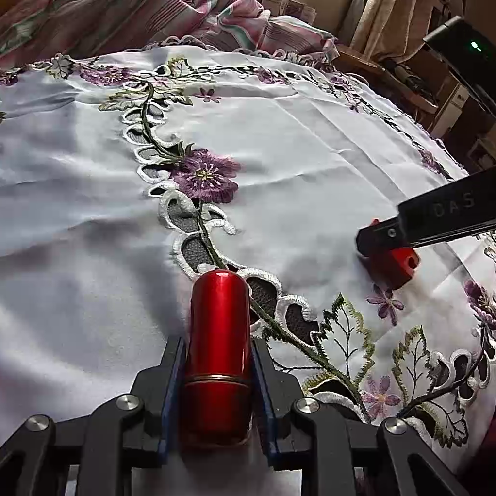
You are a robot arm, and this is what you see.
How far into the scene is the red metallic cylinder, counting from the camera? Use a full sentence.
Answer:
The red metallic cylinder appears at a camera distance of 3.5 inches.
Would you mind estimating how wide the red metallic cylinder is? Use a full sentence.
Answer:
The physical width of the red metallic cylinder comes out to 0.9 inches.
